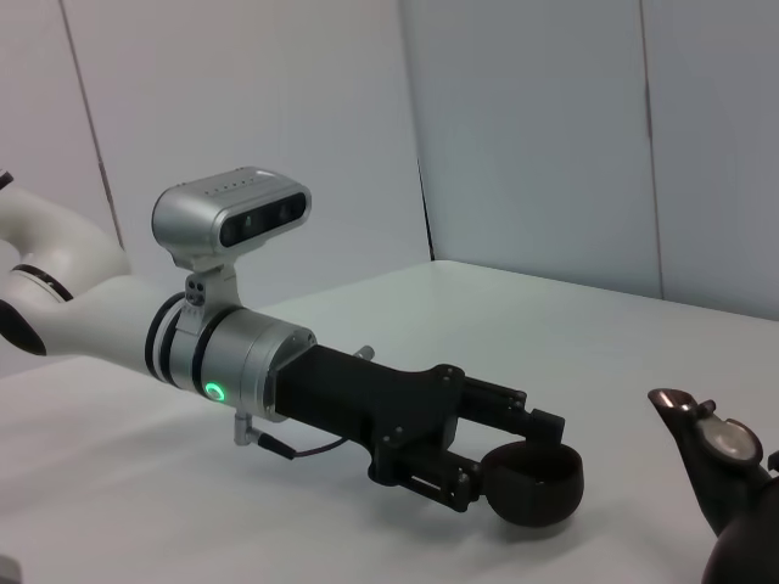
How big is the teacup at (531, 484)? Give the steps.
Real span ≈ 5.1 cm
Edges: (481, 484), (583, 484)
Apparent span = 583 - 481 = 102 px
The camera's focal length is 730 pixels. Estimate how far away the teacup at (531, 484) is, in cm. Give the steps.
Depth = focal length * real span / apparent span = 730 * 5.1 / 102 = 36.5 cm
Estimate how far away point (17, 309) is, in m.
0.443
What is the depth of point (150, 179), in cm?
82.1
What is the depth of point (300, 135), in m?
0.901
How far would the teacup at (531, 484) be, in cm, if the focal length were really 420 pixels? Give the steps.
Depth = focal length * real span / apparent span = 420 * 5.1 / 102 = 21.0 cm
